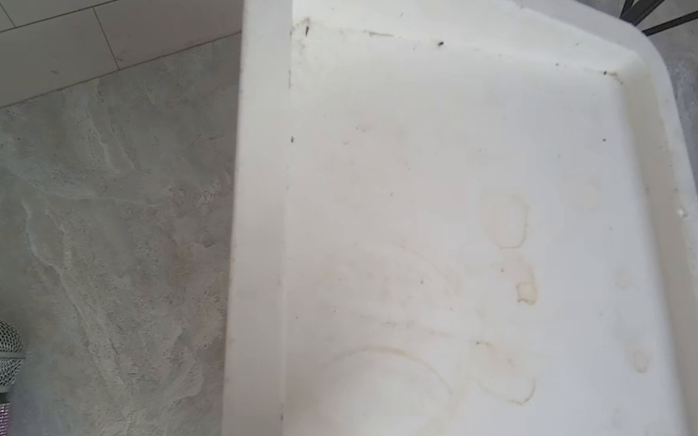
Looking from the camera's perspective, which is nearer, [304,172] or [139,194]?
[304,172]

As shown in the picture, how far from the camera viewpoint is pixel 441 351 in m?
0.134

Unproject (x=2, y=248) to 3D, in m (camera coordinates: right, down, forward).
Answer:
(-0.291, 0.025, 0.328)

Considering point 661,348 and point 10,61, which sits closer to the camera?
point 661,348

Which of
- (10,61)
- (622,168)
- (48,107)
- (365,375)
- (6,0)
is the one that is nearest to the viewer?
(365,375)

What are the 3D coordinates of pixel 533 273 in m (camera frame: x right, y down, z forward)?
(0.071, 0.021, 0.156)

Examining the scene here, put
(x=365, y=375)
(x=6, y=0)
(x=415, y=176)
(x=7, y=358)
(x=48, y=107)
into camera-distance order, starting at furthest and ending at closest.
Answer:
(x=48, y=107) > (x=6, y=0) > (x=7, y=358) > (x=415, y=176) > (x=365, y=375)

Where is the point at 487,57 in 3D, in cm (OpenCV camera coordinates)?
(5.8, -6.2, 18.2)

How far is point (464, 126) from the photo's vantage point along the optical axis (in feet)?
0.544

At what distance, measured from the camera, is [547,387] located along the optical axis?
143mm

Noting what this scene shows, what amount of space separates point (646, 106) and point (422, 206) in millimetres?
123

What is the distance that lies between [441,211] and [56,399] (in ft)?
1.107

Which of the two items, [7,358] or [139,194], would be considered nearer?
[7,358]

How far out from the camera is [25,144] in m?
0.360

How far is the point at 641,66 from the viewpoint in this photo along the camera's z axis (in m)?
0.196

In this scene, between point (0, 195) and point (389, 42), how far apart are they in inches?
14.29

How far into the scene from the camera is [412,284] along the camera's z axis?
0.138 meters

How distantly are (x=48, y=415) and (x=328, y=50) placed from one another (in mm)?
338

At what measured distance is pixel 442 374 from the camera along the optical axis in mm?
132

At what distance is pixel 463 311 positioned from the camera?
142 mm

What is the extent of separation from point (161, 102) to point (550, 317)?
1.272 ft

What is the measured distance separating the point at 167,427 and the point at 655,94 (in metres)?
0.379

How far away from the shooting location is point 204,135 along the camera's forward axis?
404mm
